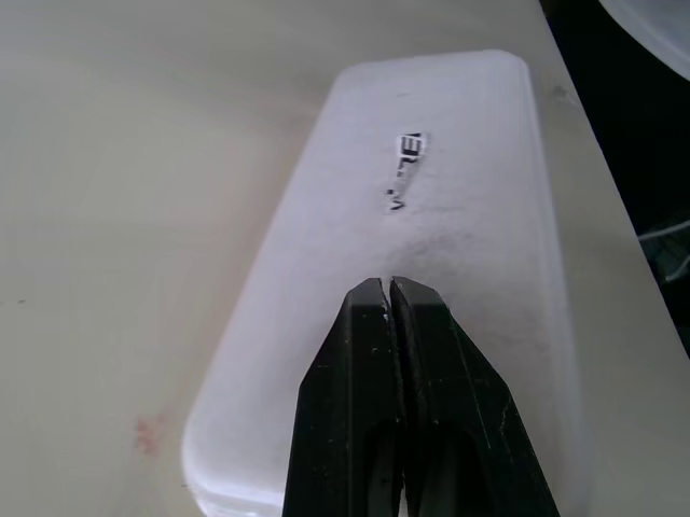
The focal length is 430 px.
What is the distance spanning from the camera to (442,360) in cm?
6.6

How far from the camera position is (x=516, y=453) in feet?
0.183

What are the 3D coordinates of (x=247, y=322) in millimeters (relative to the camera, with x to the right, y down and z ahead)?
(-25, 16, 109)

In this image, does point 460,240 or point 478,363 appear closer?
point 478,363

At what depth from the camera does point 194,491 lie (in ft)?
0.312

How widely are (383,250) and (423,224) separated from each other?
1.4cm

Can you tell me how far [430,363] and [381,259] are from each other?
4.9 cm

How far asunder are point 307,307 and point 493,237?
0.051 meters

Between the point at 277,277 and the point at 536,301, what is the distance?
6.4 centimetres

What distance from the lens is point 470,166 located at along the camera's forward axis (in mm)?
126

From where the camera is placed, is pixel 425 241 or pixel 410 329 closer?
pixel 410 329

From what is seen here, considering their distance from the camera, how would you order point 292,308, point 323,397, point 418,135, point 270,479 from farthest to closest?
point 418,135 > point 292,308 > point 270,479 > point 323,397

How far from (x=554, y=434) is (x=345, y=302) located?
0.155 feet

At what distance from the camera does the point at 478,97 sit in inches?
5.74

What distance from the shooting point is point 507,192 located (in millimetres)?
119

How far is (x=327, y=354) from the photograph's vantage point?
0.069m

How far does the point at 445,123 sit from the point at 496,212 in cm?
4.0

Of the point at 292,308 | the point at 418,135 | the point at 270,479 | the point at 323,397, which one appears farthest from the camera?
the point at 418,135

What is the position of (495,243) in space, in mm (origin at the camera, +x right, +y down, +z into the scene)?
(39, -4, 109)

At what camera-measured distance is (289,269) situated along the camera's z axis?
11.4cm

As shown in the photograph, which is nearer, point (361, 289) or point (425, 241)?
point (361, 289)

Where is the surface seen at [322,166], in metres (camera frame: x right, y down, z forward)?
(-0.007, -0.030, 0.135)

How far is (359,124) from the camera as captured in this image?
144 mm
